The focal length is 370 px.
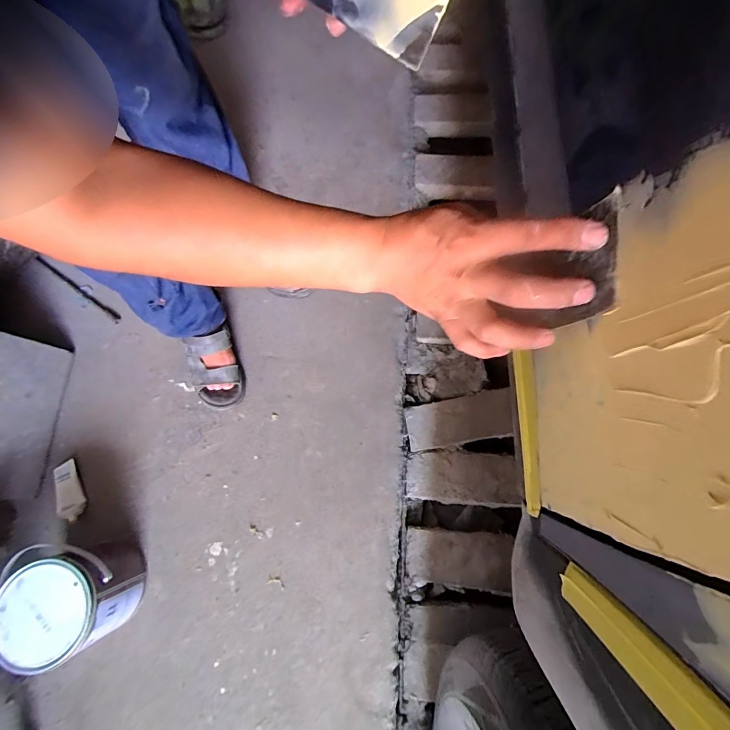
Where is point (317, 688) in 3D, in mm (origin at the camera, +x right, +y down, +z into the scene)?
(-89, 597, 658)

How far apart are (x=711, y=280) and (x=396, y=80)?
4.026 ft

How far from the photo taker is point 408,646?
722 millimetres

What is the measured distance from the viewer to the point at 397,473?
0.766 meters

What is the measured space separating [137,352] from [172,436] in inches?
8.58

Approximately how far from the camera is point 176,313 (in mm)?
689

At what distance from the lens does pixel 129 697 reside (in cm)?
64.2

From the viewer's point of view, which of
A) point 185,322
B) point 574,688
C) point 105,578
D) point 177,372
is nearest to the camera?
point 574,688

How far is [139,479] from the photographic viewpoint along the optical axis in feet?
2.401

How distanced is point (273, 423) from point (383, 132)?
2.737ft

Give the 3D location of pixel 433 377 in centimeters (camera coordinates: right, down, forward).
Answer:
(15.9, 3.2, 87.7)

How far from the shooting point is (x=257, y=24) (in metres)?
1.161

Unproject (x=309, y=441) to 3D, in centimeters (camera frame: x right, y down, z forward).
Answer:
(-11.9, 16.4, 77.6)

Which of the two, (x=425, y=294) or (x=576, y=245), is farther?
(x=425, y=294)

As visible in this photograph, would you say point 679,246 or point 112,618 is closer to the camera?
point 679,246

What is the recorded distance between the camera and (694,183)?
186 millimetres

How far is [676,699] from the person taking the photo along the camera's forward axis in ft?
0.567

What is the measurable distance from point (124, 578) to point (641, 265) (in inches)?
32.25

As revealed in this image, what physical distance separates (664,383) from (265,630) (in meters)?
0.761

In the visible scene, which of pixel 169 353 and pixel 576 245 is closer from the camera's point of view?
pixel 576 245

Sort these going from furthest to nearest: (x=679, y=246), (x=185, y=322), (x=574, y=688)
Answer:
(x=185, y=322) > (x=574, y=688) > (x=679, y=246)

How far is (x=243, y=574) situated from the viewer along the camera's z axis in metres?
0.694

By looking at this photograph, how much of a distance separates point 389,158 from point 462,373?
0.587 metres
